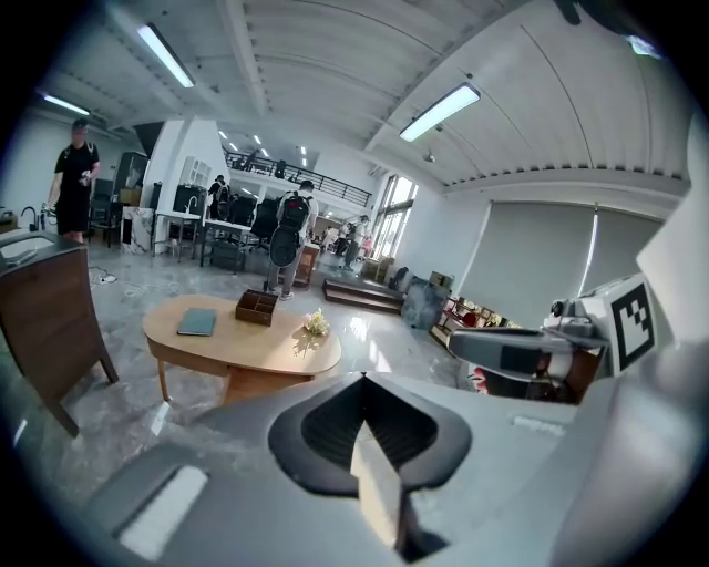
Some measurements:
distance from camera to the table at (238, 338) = 24.3 in
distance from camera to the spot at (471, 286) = 92.6 in
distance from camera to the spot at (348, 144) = 87.3 in
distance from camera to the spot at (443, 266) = 112.5 in
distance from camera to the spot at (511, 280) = 70.7 in
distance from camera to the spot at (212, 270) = 84.3 in
